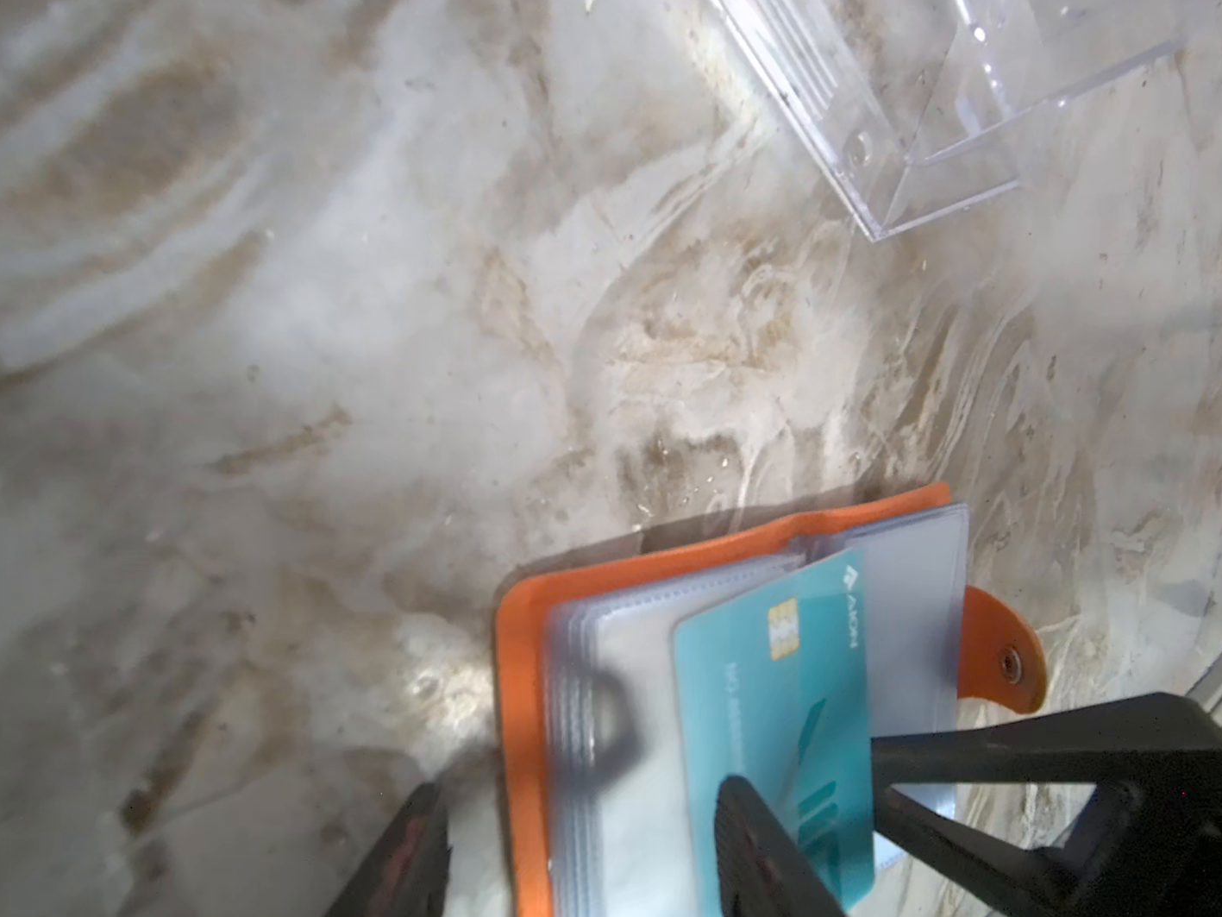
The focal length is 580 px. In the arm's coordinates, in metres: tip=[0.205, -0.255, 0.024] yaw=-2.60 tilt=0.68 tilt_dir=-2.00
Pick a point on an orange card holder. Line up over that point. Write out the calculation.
Orange card holder: pixel (524, 661)
Spot straight below the gripper: (541, 792)
Error right in the picture ~ -0.001 m
Error up in the picture ~ 0.022 m
Picture right, in the arm's axes = (cos(yaw), sin(yaw)) = (cos(-2.60), sin(-2.60)) = (-0.857, -0.516)
Picture up, in the arm's axes = (-sin(yaw), cos(yaw)) = (0.516, -0.857)
Move = error right * picture right + error up * picture up = -0.001 * (-0.857, -0.516) + 0.022 * (0.516, -0.857) = (0.012, -0.018) m
Goal = tip + move = (0.205, -0.255) + (0.012, -0.018) = (0.217, -0.273) m
Distance to move = sqrt(0.012**2 + (-0.018)**2) = 0.022 m
Lined up already (within 0.02 m)? 0.022 >= 0.02, so no
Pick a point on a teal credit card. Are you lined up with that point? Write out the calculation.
Teal credit card: pixel (774, 706)
Spot straight below the gripper: (541, 792)
Error right in the picture ~ 0.050 m
Error up in the picture ~ 0.005 m
Picture right, in the arm's axes = (cos(yaw), sin(yaw)) = (cos(-2.60), sin(-2.60)) = (-0.857, -0.516)
Picture up, in the arm's axes = (-sin(yaw), cos(yaw)) = (0.516, -0.857)
Move = error right * picture right + error up * picture up = 0.050 * (-0.857, -0.516) + 0.005 * (0.516, -0.857) = (-0.040, -0.030) m
Goal = tip + move = (0.205, -0.255) + (-0.040, -0.030) = (0.165, -0.285) m
Distance to move = sqrt((-0.040)**2 + (-0.030)**2) = 0.050 m
Lined up (within 0.02 m)? 0.050 >= 0.02, so no
